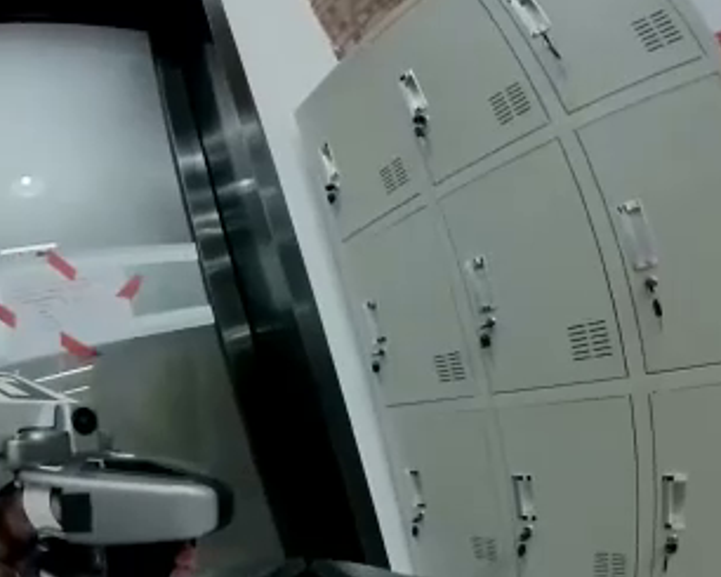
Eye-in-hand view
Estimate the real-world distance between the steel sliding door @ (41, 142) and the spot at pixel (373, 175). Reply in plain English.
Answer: Best guess: 91 centimetres.
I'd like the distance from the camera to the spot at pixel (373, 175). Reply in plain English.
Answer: Roughly 89 centimetres from the viewpoint.
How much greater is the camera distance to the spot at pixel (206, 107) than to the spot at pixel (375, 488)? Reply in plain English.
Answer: by 23 centimetres
